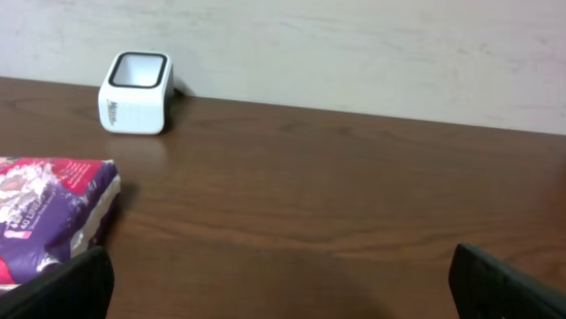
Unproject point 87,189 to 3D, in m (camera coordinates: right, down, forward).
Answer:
(-0.164, 0.025, 0.276)

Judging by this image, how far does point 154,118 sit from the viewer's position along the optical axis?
45.8 cm

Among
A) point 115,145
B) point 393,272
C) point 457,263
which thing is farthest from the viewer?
point 115,145

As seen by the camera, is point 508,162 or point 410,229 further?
point 508,162

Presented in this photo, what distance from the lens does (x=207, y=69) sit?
0.576 metres

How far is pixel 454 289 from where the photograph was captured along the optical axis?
0.318ft

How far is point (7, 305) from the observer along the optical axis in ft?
0.210

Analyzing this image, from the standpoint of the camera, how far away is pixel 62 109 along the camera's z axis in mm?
522

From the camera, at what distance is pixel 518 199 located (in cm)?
42.0

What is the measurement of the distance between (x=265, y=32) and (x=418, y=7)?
0.784ft

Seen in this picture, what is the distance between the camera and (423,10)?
0.514m

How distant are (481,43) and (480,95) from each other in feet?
0.295

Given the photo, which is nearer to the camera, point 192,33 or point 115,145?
point 115,145

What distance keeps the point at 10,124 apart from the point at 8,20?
0.205 meters

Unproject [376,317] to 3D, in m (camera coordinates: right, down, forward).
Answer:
(0.074, 0.125, 0.267)

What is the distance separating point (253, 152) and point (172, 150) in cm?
10.9

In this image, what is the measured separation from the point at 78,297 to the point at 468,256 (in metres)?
0.098

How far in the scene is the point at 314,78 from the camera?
57.8 cm

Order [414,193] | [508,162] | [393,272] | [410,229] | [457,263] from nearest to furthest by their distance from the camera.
[457,263] < [393,272] < [410,229] < [414,193] < [508,162]

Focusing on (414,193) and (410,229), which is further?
(414,193)

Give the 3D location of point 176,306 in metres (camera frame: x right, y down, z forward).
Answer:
(-0.083, 0.114, 0.259)

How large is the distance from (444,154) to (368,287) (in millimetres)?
298

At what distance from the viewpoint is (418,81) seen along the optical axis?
57.2cm
